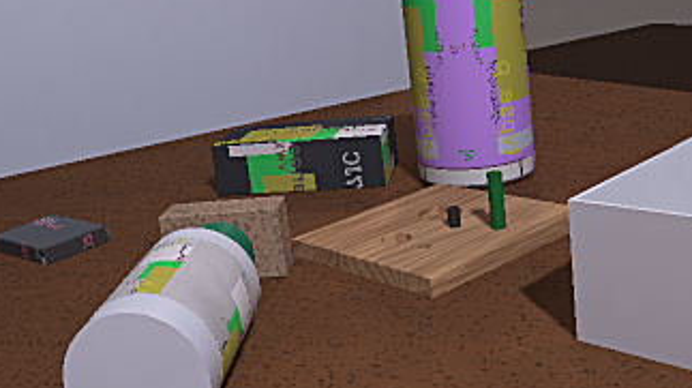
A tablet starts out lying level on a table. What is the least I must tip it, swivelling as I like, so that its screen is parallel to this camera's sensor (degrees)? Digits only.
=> 74
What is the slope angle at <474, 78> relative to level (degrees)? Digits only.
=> 90
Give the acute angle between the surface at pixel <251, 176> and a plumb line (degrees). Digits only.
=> 0
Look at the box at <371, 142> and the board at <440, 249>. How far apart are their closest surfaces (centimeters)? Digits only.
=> 5
